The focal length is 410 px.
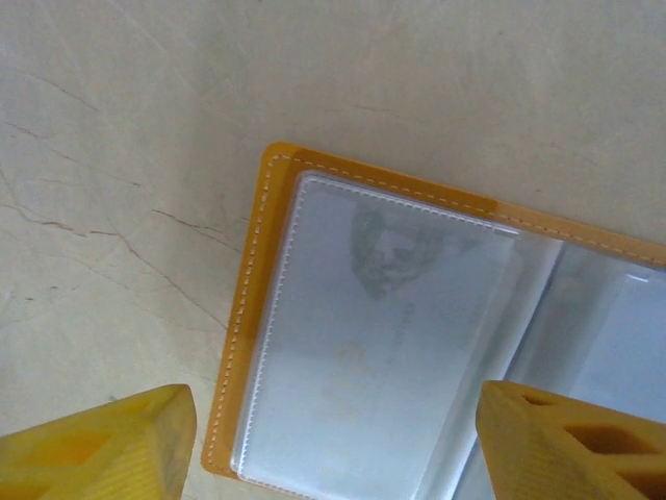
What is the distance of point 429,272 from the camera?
10.1 centimetres

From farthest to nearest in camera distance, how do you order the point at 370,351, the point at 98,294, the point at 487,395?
1. the point at 98,294
2. the point at 370,351
3. the point at 487,395

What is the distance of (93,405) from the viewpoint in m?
0.145

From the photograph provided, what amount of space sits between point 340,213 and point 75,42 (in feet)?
0.292

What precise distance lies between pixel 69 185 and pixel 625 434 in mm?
150

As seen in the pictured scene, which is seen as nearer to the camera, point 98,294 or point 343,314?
point 343,314

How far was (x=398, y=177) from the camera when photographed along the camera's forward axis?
104mm

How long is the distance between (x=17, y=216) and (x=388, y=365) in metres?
0.126

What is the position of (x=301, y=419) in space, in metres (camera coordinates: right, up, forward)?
(-0.008, -0.048, 0.118)

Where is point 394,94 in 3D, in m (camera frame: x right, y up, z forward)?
(0.016, 0.038, 0.100)

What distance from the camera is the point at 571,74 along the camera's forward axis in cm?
9.1

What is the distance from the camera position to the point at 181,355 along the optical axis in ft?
0.431

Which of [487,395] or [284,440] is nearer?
[487,395]

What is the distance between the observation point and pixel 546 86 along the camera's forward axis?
0.092m

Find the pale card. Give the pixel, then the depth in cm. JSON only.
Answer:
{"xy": [364, 349], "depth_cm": 10.9}

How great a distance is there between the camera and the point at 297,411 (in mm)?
117

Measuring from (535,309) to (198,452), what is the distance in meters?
0.117

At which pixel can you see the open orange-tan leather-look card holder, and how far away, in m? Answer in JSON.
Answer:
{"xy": [245, 313], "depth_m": 0.122}

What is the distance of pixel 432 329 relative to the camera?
0.105m
